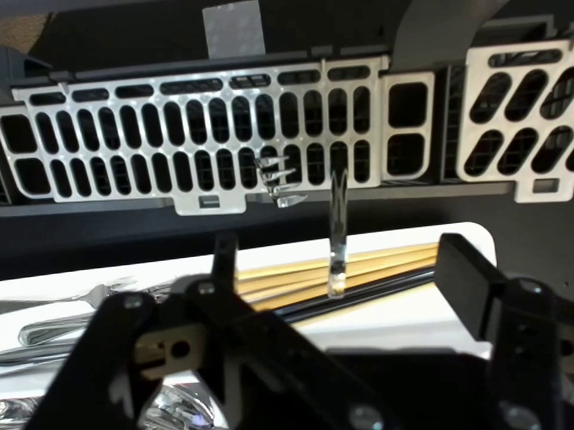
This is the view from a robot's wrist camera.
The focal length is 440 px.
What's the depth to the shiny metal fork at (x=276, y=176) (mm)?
234
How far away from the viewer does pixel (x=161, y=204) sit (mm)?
251
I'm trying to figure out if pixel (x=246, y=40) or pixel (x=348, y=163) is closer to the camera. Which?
pixel (x=348, y=163)
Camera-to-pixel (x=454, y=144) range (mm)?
235
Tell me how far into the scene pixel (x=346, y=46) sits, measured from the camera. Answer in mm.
209
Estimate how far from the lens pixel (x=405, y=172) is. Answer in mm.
245
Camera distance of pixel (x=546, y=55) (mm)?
212
